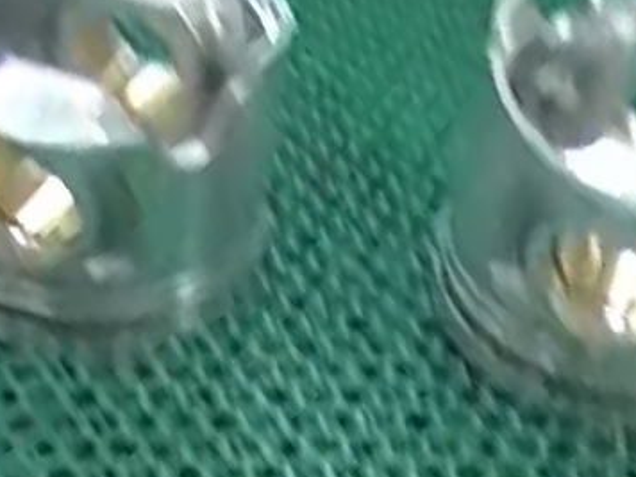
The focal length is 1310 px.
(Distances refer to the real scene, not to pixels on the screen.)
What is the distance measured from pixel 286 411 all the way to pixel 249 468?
26 mm

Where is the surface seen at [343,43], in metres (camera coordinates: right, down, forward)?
(0.010, -0.080, 0.551)

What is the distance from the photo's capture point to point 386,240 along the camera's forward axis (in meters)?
0.458

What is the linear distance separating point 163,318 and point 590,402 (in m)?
0.135

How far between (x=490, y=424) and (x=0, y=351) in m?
0.152

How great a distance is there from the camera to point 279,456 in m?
0.386

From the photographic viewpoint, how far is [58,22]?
0.421 metres

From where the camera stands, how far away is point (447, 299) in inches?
17.36

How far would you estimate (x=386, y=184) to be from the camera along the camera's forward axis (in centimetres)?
48.2

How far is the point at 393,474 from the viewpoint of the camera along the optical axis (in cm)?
38.7

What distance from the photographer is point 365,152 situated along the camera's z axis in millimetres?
494

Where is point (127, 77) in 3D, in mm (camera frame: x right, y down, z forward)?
(-63, -53, 433)

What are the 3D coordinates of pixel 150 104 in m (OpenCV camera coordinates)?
(-0.056, -0.045, 0.439)

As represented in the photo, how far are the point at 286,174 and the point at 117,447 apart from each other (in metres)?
0.137

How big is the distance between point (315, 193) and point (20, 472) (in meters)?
0.158

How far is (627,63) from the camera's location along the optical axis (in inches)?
16.88

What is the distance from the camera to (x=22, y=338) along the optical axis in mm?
404

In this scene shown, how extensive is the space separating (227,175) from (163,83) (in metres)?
0.073
